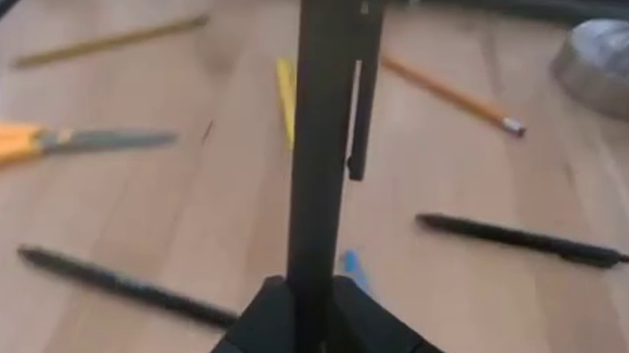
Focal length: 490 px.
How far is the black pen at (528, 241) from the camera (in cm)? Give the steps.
Actual size ≈ 14.6 cm
Edge pixels: (415, 219), (627, 262)
Size in the image = √((627 − 415)² + (262 − 219)²) = 216 px
Distance = focal length × actual size ÷ size in the image = 490 × 14.6 ÷ 216 = 33.1 cm
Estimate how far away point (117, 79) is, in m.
0.40
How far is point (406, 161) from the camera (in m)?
0.37
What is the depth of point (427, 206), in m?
0.34
